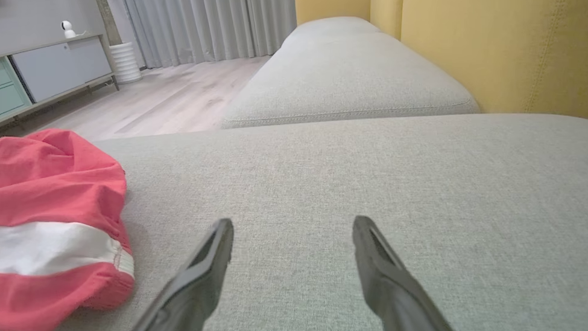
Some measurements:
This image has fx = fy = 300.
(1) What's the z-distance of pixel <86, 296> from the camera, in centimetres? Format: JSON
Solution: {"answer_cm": 16.0}
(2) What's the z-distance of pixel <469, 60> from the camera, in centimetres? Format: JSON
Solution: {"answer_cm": 70.3}
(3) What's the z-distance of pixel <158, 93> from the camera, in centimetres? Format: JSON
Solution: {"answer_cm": 253.1}
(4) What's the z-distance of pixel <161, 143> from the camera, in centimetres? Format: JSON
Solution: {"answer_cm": 43.0}
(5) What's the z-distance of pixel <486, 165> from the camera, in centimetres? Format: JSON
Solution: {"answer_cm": 28.2}
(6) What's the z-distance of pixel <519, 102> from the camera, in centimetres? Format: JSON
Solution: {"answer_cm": 54.3}
